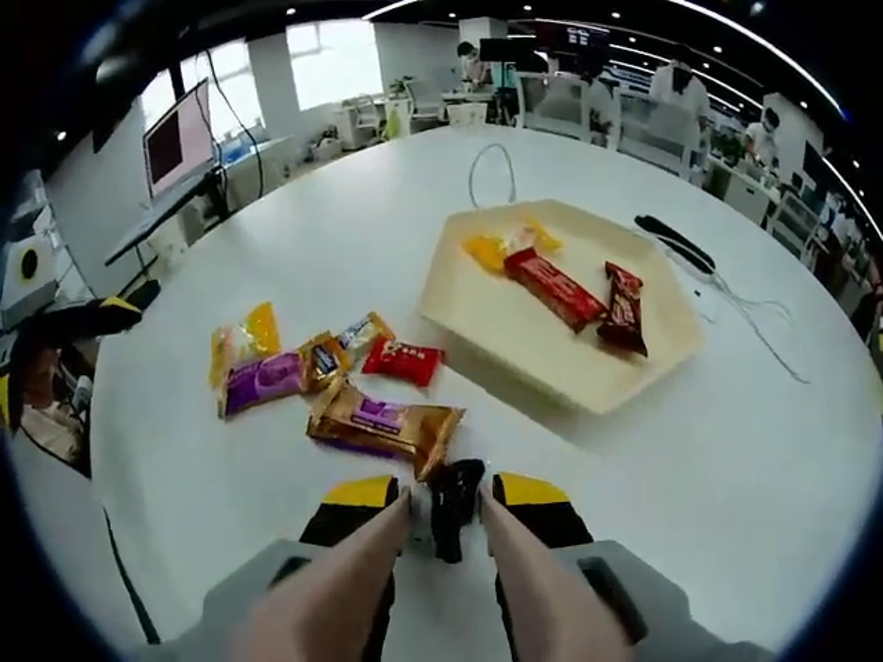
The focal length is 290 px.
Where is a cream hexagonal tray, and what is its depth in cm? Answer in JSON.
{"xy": [479, 306], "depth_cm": 20.1}
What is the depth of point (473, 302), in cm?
20.4
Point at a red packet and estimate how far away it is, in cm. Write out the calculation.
Pixel: (406, 362)
Endpoints: (370, 353), (434, 369)
Apparent size = √((434 - 370)² + (369 - 353)²) = 66 px
Actual size ≈ 4.0 cm
Distance from the camera = focal length · actual size / apparent size = 290 · 4.0 / 66 = 17.6 cm
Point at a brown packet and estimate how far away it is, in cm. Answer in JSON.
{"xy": [348, 419], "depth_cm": 13.8}
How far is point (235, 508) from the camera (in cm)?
12.0
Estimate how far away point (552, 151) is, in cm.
50.5
